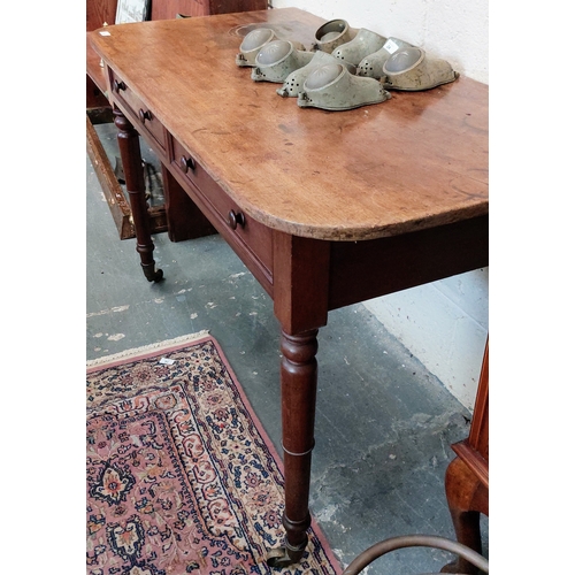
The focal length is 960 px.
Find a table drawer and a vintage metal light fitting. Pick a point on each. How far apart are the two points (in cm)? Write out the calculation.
Table drawer: at (224, 211), depth ≈ 201.9 cm
Vintage metal light fitting: at (339, 89), depth ≈ 203.9 cm
Difference in the image plane ≈ 35.7 cm
Depth difference = 203.9 - 201.9 = 2.0 cm
Distance = √(difference in the image plane² + depth difference²) = √(35.7² + 2.0²) = 35.8 cm
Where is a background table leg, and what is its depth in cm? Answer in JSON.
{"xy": [137, 193], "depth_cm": 312.9}
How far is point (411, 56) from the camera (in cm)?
215.1
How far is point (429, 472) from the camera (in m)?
2.452
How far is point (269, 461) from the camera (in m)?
2.490
